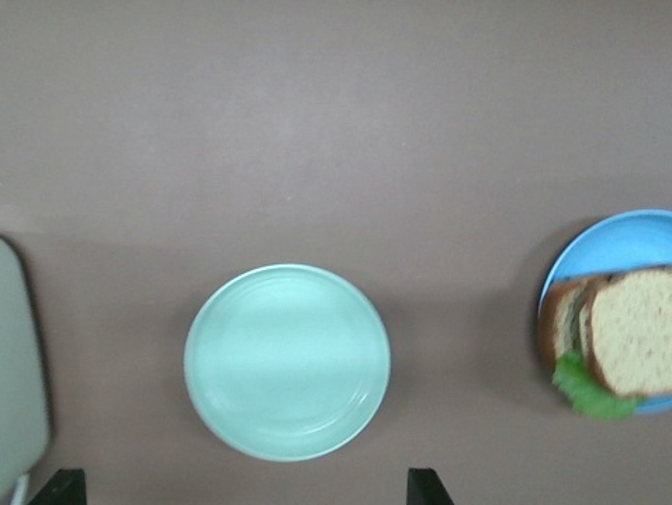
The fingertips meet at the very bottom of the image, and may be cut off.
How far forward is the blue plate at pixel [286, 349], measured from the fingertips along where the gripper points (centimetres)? 38.1 cm
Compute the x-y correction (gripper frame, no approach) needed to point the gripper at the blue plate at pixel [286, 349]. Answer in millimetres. 13 mm right / 46 mm down
